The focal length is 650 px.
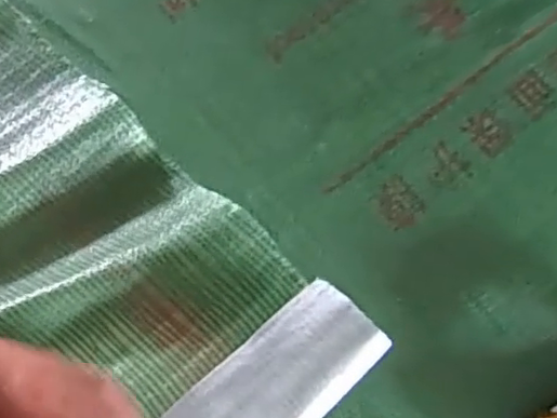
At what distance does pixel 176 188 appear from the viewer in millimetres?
610

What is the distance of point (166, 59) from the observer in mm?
667

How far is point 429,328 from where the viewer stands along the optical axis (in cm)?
62.7

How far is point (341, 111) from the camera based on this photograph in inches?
27.09

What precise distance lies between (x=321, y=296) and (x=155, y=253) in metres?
0.14

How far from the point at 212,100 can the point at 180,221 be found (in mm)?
146

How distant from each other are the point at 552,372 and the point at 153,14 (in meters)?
0.50

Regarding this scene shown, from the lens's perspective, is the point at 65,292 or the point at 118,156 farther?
the point at 118,156

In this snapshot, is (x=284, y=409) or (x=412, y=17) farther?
(x=412, y=17)

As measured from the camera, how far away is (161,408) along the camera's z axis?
0.52m

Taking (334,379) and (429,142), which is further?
(429,142)

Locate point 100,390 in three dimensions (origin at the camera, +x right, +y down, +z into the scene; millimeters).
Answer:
(-125, 128, 436)

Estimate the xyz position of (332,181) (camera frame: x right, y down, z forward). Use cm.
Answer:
(4.5, -2.3, 65.7)

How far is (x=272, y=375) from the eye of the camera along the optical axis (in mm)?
507

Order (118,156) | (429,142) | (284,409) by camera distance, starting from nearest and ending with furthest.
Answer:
(284,409) < (118,156) < (429,142)

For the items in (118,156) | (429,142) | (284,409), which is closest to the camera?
(284,409)

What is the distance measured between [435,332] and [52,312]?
342 millimetres

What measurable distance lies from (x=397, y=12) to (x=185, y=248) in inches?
13.77

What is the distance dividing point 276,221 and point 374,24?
23.8cm

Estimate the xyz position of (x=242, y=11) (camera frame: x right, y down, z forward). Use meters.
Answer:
(-0.043, -0.198, 0.704)

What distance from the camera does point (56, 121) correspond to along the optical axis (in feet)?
1.95

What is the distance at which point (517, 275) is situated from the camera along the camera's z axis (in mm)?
661

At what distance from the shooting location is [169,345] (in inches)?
21.49
